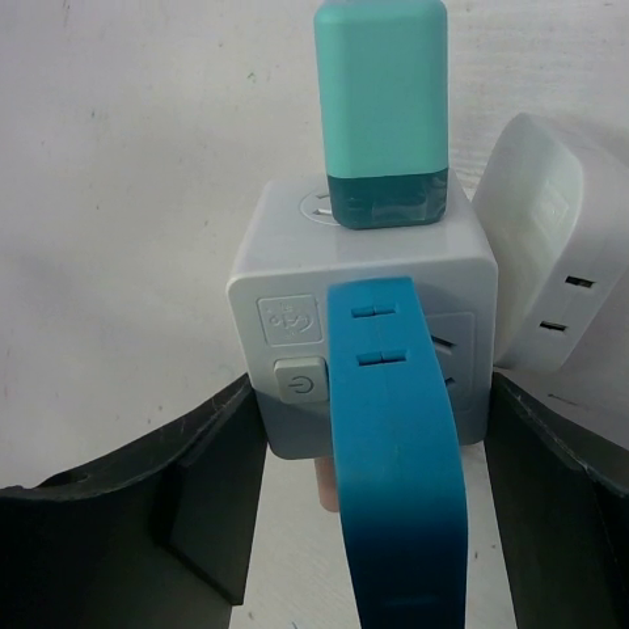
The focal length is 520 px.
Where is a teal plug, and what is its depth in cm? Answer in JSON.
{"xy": [381, 49], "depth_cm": 9.7}
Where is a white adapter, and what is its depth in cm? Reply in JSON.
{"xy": [560, 209], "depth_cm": 12.0}
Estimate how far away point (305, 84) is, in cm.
22.5
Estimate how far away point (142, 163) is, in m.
0.298
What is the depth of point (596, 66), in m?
0.157
